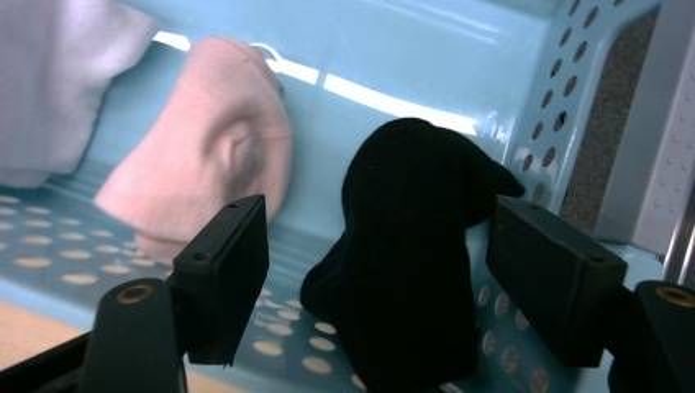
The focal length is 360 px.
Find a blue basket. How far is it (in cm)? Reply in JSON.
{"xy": [486, 66], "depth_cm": 18.0}
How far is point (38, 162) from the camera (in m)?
0.15
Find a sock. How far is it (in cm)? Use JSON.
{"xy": [208, 159], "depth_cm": 12.3}
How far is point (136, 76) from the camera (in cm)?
18.1
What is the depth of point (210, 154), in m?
0.12
